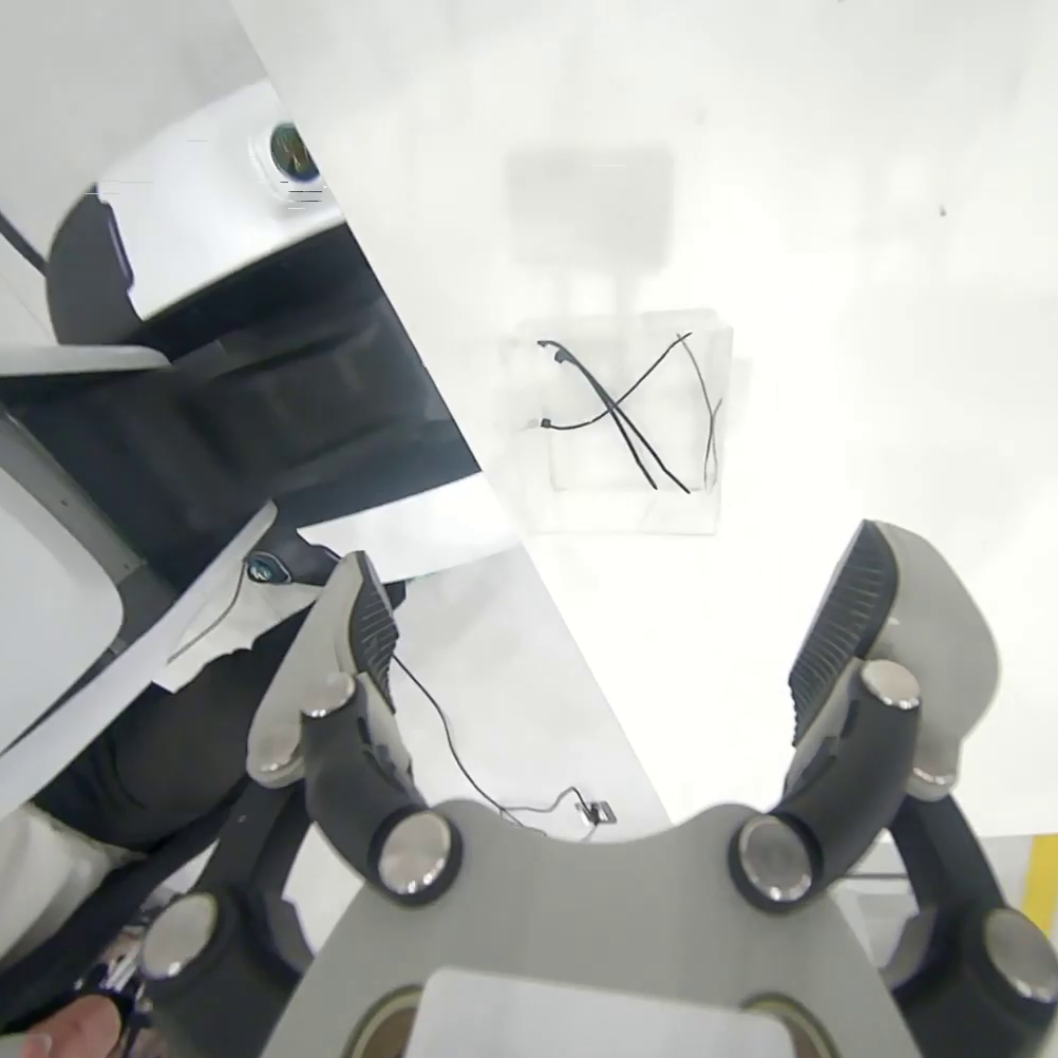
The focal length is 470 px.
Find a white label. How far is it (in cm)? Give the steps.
Pixel: (495, 1043)
Edges: (410, 1042), (791, 1042)
Size in pixels = 791 - 410 = 381 px
Physical size ~ 3.5 cm
Depth = focal length * physical size / size in pixels = 470 * 3.5 / 381 = 4.3 cm
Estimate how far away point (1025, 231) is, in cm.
18.2
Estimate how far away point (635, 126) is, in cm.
18.2
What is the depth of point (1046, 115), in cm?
16.5
